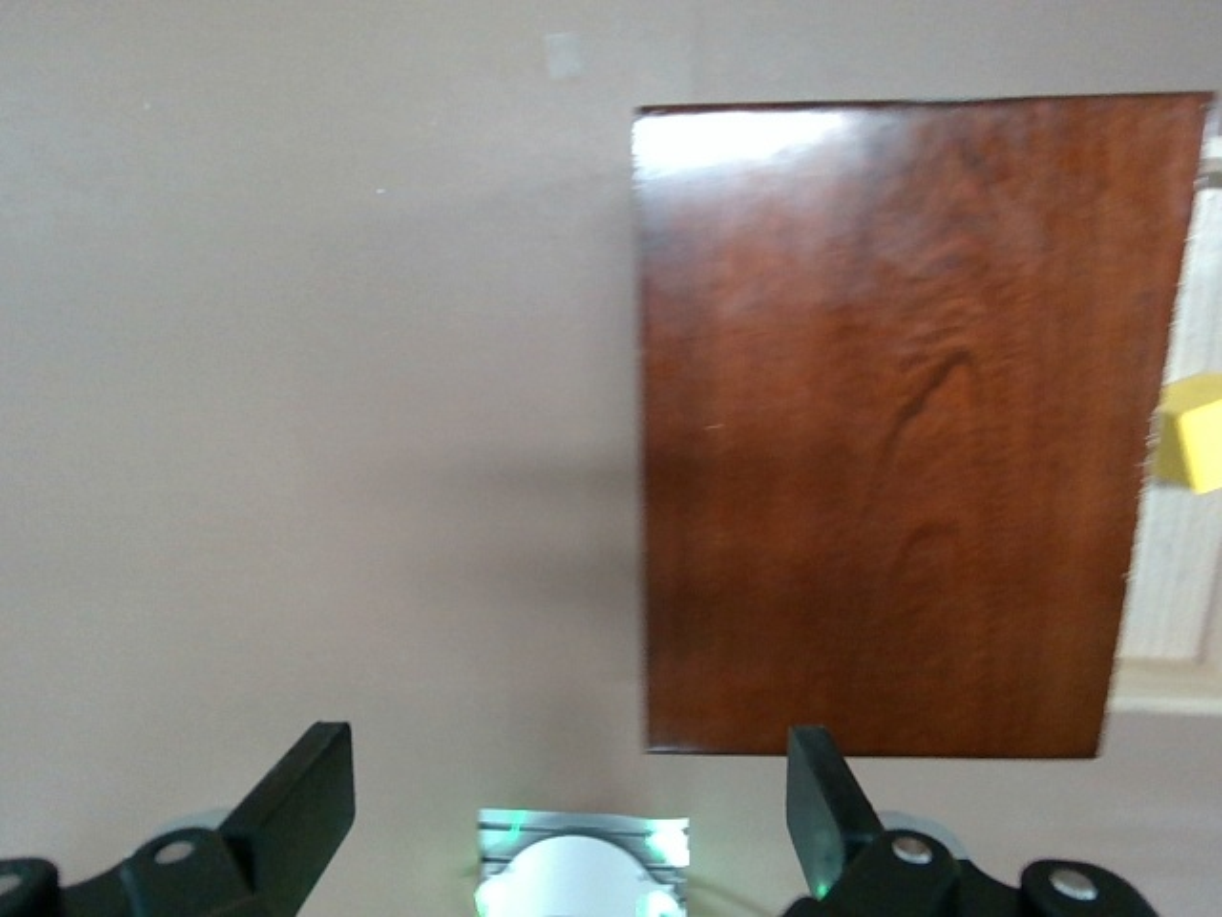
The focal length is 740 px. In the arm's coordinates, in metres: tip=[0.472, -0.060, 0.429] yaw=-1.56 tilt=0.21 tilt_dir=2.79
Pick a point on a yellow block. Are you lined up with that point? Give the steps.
Yellow block: pixel (1190, 411)
Where the gripper would land: (645, 388)
Gap right in the image ≈ 0.305 m
Gap up in the image ≈ 0.016 m (measured parallel to the ground, though from here the point appears below the landing spot)
Image right, in the arm's axes = (cos(yaw), sin(yaw)) = (cos(-1.56), sin(-1.56)) = (0.011, -1.000)
Image up, in the arm's axes = (-sin(yaw), cos(yaw)) = (1.000, 0.011)
Move = gap right × image right + gap up × image up = 0.305 × (0.011, -1.000) + 0.016 × (1.000, 0.011) = (0.019, -0.305) m
Target = tip + move = (0.472, -0.060) + (0.019, -0.305) = (0.491, -0.365) m
Length of the move = √(0.019² + (-0.305)²) = 0.306 m
Lined up (within 0.02 m)? 0.306 ≥ 0.02, so no
